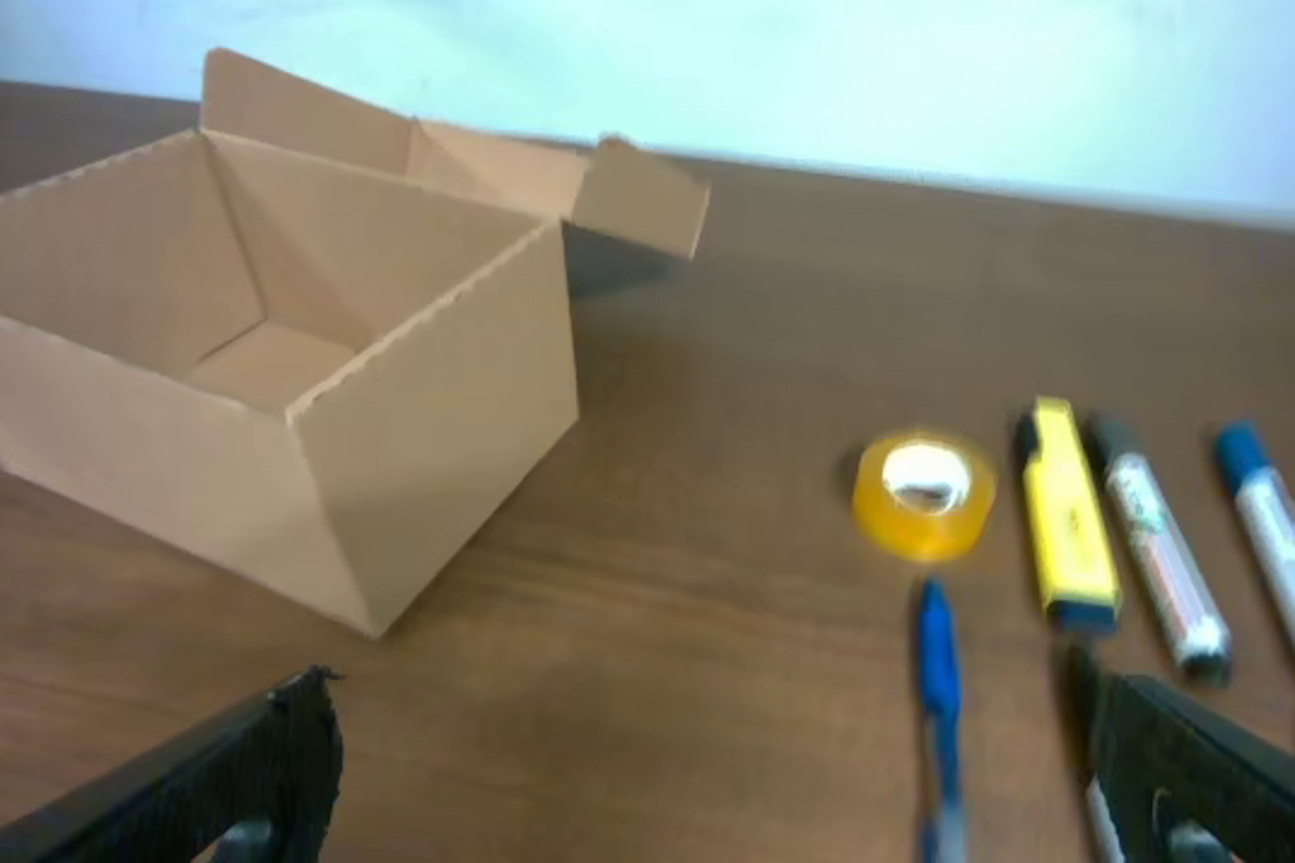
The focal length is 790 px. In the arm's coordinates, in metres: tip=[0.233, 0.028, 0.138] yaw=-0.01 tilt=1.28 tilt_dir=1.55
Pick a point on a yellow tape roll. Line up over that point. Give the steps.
Yellow tape roll: pixel (927, 476)
Going straight down, the gripper lands: below the image
Offset right in the image: about 0.090 m
Offset up in the image: about 0.188 m
Image right, in the arm's axes = (cos(yaw), sin(yaw)) = (cos(-0.01), sin(-0.01)) = (1.000, -0.010)
Image up, in the arm's axes = (-sin(yaw), cos(yaw)) = (0.010, 1.000)
Move = offset right * image right + offset up * image up = 0.090 * (1.000, -0.010) + 0.188 * (0.010, 1.000) = (0.092, 0.187) m
Goal = tip + move = (0.233, 0.028) + (0.092, 0.187) = (0.325, 0.215) m
Distance to move = sqrt(0.092^2 + 0.187^2) = 0.208 m
Lined up to begin with (within 0.02 m)? 0.208 >= 0.02, so no
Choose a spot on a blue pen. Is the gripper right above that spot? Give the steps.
Blue pen: pixel (936, 637)
Going straight down, the gripper lands: below the image
Offset right in the image: about 0.079 m
Offset up in the image: about 0.109 m
Image right, in the arm's axes = (cos(yaw), sin(yaw)) = (cos(-0.01), sin(-0.01)) = (1.000, -0.010)
Image up, in the arm's axes = (-sin(yaw), cos(yaw)) = (0.010, 1.000)
Move = offset right * image right + offset up * image up = 0.079 * (1.000, -0.010) + 0.109 * (0.010, 1.000) = (0.080, 0.108) m
Goal = tip + move = (0.233, 0.028) + (0.080, 0.108) = (0.313, 0.136) m
Distance to move = sqrt(0.080^2 + 0.108^2) = 0.134 m
Lined up (within 0.02 m)? 0.134 >= 0.02, so no
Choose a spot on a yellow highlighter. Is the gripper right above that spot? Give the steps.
Yellow highlighter: pixel (1081, 594)
Going straight down, the gripper lands: below the image
Offset right in the image: about 0.134 m
Offset up in the image: about 0.125 m
Image right, in the arm's axes = (cos(yaw), sin(yaw)) = (cos(-0.01), sin(-0.01)) = (1.000, -0.010)
Image up, in the arm's axes = (-sin(yaw), cos(yaw)) = (0.010, 1.000)
Move = offset right * image right + offset up * image up = 0.134 * (1.000, -0.010) + 0.125 * (0.010, 1.000) = (0.135, 0.124) m
Goal = tip + move = (0.233, 0.028) + (0.135, 0.124) = (0.368, 0.152) m
Distance to move = sqrt(0.135^2 + 0.124^2) = 0.183 m
Lined up (within 0.02 m)? 0.183 >= 0.02, so no
